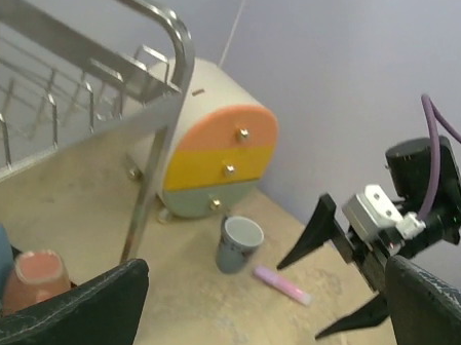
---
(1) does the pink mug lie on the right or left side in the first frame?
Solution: left
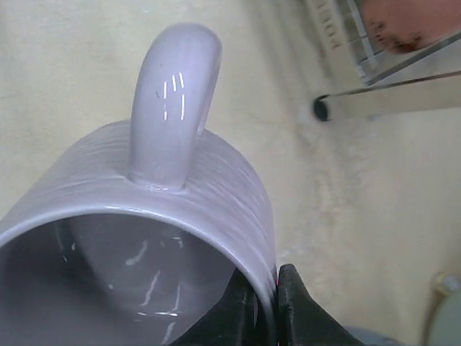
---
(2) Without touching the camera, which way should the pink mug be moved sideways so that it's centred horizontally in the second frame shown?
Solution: left
